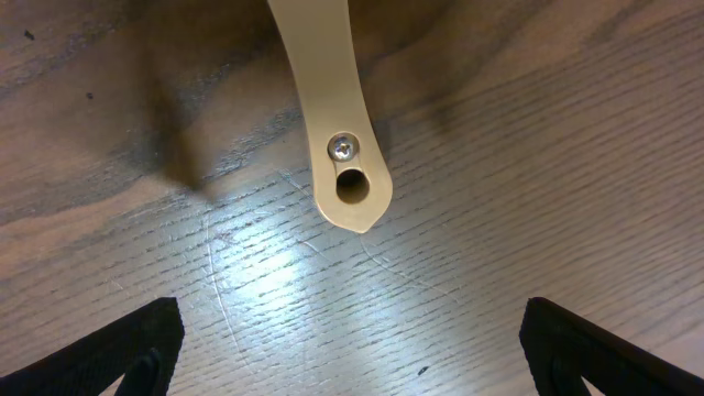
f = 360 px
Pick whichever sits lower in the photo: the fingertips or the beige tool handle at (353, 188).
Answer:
The fingertips are lower in the photo.
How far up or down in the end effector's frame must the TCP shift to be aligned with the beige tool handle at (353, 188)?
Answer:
Go 26 mm up.
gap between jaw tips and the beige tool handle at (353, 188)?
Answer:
It's 42 mm.
